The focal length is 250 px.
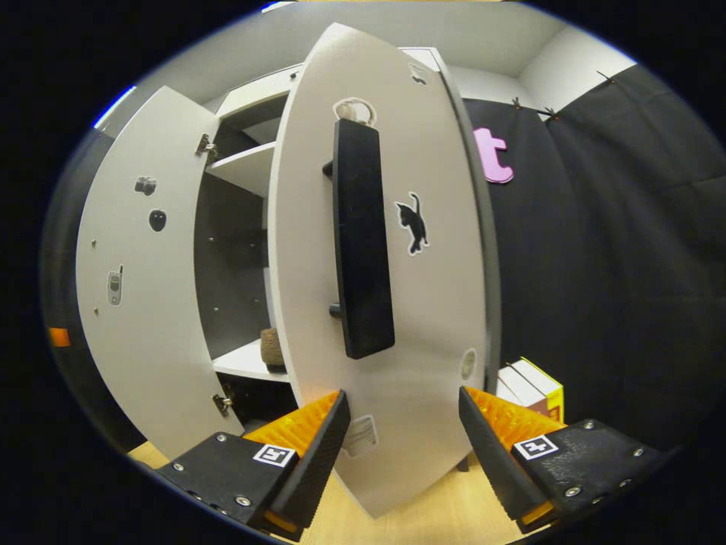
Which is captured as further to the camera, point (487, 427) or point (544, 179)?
point (544, 179)

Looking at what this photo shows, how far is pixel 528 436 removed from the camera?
0.062 m

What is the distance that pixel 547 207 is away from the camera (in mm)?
665

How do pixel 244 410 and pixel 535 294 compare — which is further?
pixel 535 294

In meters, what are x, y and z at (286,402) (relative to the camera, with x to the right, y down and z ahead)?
(-0.221, 0.393, 0.547)

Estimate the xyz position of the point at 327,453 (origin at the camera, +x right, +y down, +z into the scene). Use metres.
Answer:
(-0.022, 0.098, 0.084)

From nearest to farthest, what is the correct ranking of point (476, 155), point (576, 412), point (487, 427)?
1. point (487, 427)
2. point (476, 155)
3. point (576, 412)

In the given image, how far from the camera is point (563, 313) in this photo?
0.630 metres

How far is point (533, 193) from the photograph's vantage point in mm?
680

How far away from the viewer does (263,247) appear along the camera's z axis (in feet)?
2.229

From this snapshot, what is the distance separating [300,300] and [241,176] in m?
0.518

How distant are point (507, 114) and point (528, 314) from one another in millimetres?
980

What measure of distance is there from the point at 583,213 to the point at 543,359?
667 mm

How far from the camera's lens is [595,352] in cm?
55.7

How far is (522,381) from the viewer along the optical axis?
0.323 m

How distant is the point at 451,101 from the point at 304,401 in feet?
1.575

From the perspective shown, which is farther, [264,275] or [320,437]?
[264,275]

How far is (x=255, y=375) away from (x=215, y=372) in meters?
0.112

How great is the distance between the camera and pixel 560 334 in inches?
24.76

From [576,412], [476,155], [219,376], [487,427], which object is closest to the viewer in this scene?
[487,427]

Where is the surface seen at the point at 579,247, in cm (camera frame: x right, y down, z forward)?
(79.1, -11.3, 62.1)

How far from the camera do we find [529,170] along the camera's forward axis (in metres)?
0.684

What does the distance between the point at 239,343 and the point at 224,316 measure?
0.295 ft
